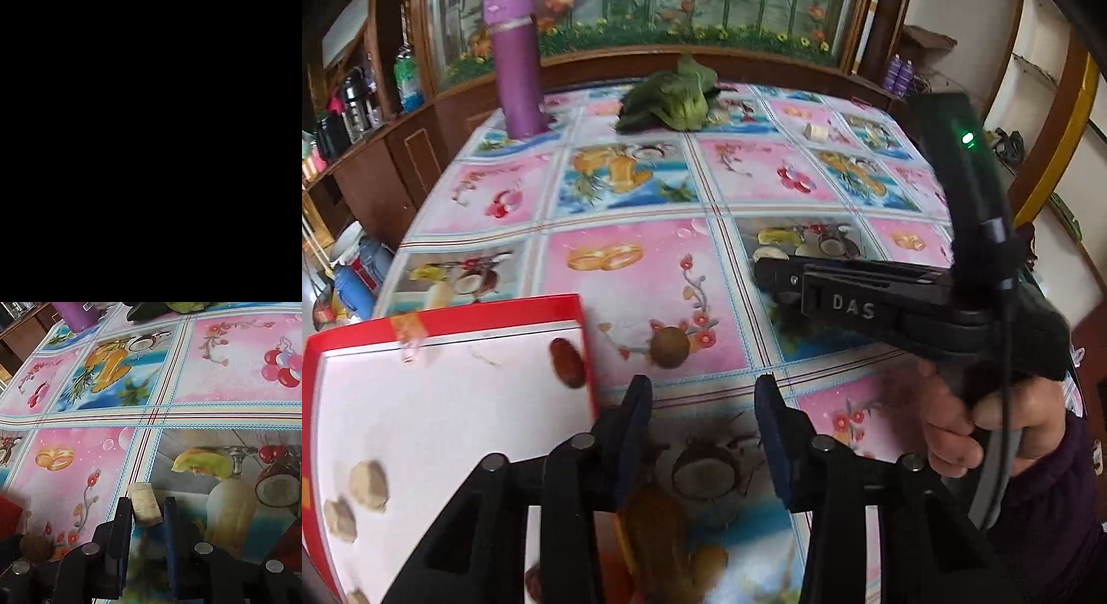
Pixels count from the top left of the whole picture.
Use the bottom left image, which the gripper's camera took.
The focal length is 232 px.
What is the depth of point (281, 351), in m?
0.157
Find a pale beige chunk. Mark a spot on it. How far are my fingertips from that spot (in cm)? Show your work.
Where the fingertips would meet: at (149, 508), depth ≈ 12.9 cm
Pale beige chunk: at (145, 504), depth ≈ 11.7 cm
Forward = object depth - fingertip depth = 11.7 - 12.9 = -1.2 cm
Right of the fingertips ≈ -0.2 cm
Down from the fingertips ≈ -0.5 cm
Total distance = √(forward² + right² + down²) = √((-1.2)² + (-0.2)² + (-0.5)²) = 1.3 cm
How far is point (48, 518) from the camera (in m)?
0.162
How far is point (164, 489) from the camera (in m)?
0.138
